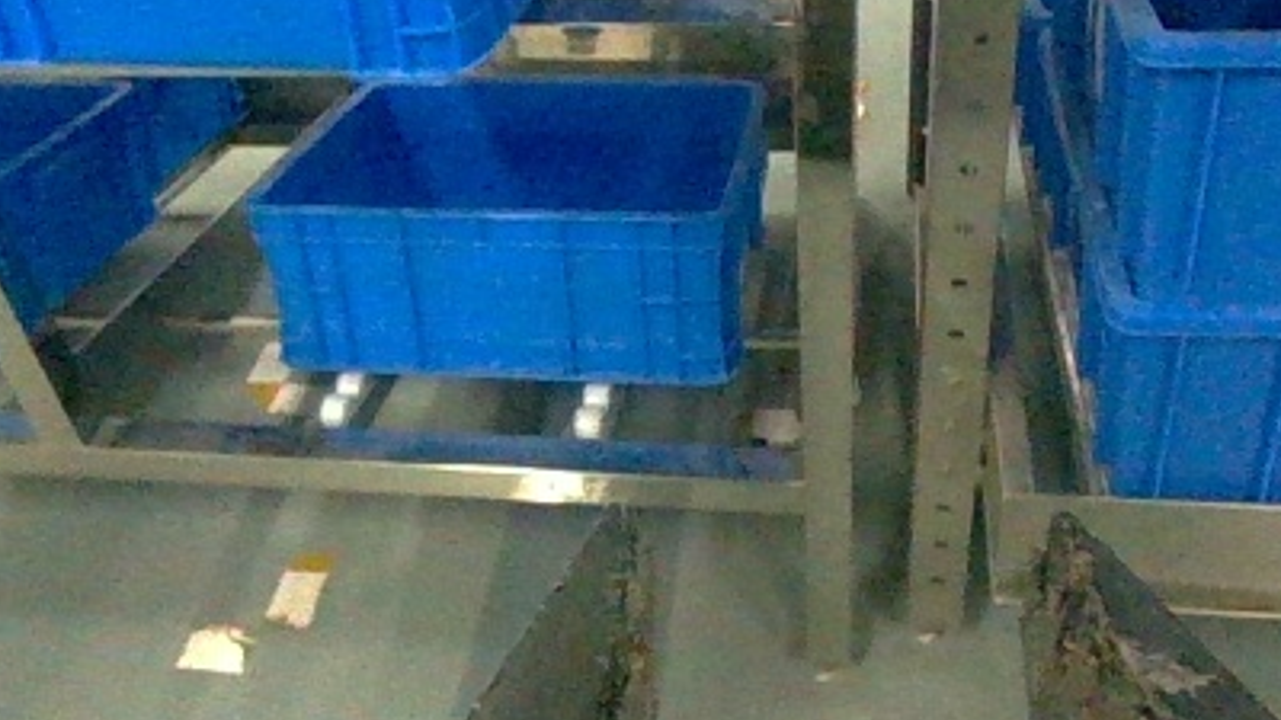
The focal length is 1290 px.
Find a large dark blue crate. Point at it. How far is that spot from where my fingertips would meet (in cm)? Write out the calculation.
Where the fingertips would meet: pixel (798, 507), depth ~ 10.1 cm
Large dark blue crate: pixel (478, 228), depth ~ 105.8 cm
Forward = object depth - fingertip depth = 105.8 - 10.1 = 95.7 cm
Right of the fingertips ~ -17.8 cm
Down from the fingertips ~ -1.3 cm
Straight-line distance = sqrt(forward**2 + right**2 + down**2) = sqrt(95.7**2 + (-17.8)**2 + (-1.3)**2) = 97.3 cm
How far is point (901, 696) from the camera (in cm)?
114.2
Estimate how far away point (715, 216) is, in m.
1.027
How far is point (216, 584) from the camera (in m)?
1.299
